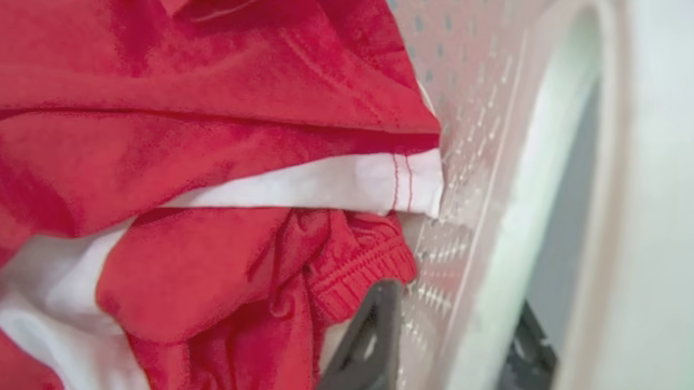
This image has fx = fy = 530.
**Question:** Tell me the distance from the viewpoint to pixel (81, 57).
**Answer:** Depth: 0.201 m.

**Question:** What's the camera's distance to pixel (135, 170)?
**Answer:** Roughly 0.199 m.

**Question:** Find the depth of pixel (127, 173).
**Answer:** That's 0.198 m.

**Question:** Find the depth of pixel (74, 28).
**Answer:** Roughly 0.202 m.

